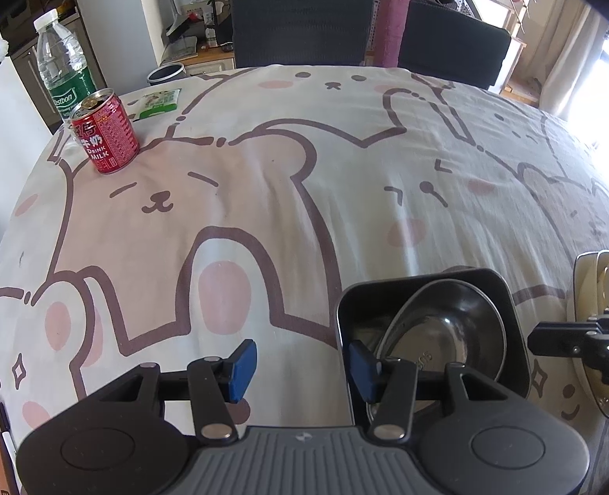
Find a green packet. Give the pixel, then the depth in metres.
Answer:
[158, 102], 0.367 metres

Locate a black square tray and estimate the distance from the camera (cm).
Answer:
[494,290], 17.8 cm

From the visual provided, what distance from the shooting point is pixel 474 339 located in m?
0.179

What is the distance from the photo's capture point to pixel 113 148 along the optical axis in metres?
0.272

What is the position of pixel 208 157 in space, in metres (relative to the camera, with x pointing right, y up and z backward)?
(-0.105, 0.101, -0.301)

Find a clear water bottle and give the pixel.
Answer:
[63, 67]

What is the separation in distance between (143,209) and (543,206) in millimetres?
490

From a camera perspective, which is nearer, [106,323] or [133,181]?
[106,323]

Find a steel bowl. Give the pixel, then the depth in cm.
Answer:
[448, 333], 19.7 cm

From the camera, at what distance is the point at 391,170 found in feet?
0.986

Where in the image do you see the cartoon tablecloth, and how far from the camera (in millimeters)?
(304, 189), 281 millimeters

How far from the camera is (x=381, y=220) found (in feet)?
0.871

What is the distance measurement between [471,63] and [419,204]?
0.911 metres

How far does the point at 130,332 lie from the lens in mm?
202

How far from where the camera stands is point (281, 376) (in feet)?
0.634

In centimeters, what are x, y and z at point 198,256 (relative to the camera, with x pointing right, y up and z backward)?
(-9.0, -0.7, -23.9)

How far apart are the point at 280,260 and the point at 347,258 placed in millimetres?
56

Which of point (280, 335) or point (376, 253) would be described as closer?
point (280, 335)

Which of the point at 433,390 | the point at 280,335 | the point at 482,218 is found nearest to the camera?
the point at 433,390

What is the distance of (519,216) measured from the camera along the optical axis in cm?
28.3

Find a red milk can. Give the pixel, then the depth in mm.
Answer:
(105, 135), 254 mm

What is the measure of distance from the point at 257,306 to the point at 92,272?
0.170 meters

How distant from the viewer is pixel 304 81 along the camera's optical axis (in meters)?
0.395
